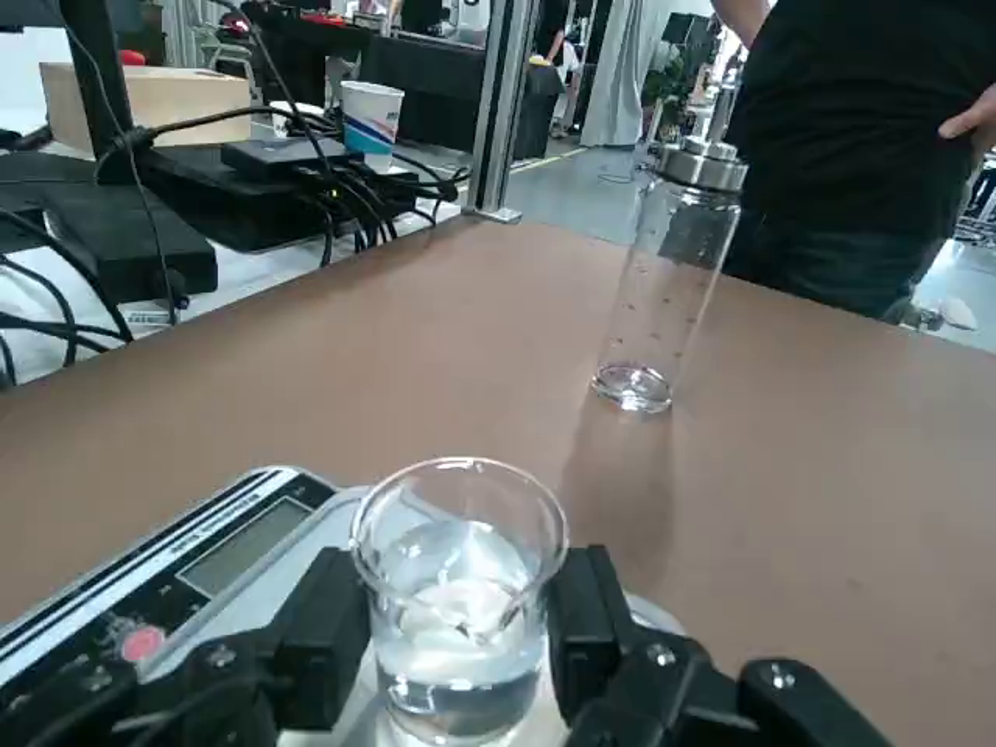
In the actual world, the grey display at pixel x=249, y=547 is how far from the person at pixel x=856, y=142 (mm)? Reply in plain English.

As the crow flies, the grey display at pixel x=249, y=547 to the person at pixel x=856, y=142 is 831 mm.

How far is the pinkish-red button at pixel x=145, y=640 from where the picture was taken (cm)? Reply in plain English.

The distance between the lens and the pinkish-red button at pixel x=145, y=640 is 19.2 cm.

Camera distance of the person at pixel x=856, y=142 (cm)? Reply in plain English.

The person at pixel x=856, y=142 has a depth from the camera of 74.8 cm.

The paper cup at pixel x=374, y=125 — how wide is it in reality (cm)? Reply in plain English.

The breadth of the paper cup at pixel x=374, y=125 is about 5.6 cm.

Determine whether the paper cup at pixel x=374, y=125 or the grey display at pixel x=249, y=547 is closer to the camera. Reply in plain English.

Of the paper cup at pixel x=374, y=125 and the grey display at pixel x=249, y=547, the lower depth value goes to the grey display.

